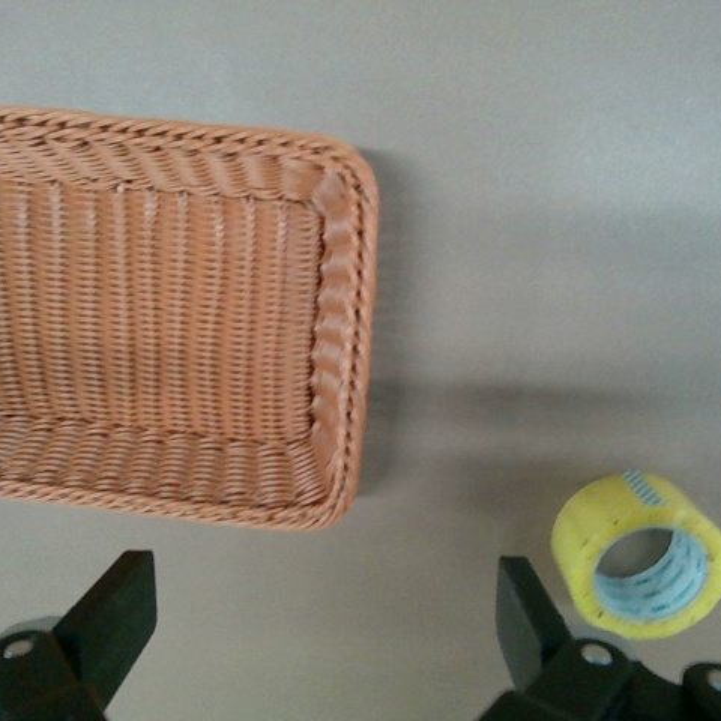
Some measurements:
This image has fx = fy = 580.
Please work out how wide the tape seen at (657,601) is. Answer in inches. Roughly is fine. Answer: 5 in
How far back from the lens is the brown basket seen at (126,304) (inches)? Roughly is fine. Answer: 16 in
